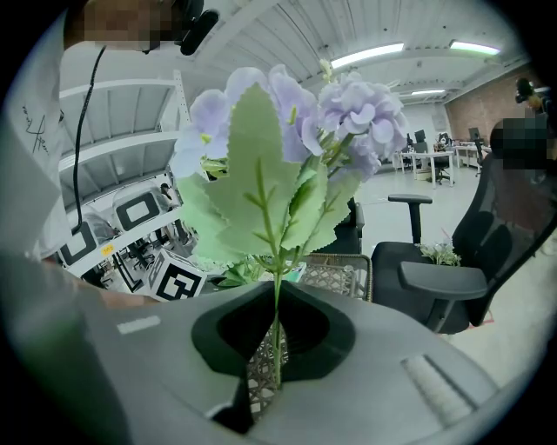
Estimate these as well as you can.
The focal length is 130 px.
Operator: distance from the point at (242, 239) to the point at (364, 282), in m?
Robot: 0.419m
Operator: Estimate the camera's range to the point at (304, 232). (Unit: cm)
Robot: 9.1cm
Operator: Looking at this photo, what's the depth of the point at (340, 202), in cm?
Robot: 9.7cm
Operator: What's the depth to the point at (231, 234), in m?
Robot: 0.081m
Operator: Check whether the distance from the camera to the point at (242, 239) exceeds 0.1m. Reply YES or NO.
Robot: NO
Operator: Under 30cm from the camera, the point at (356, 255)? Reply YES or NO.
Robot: NO
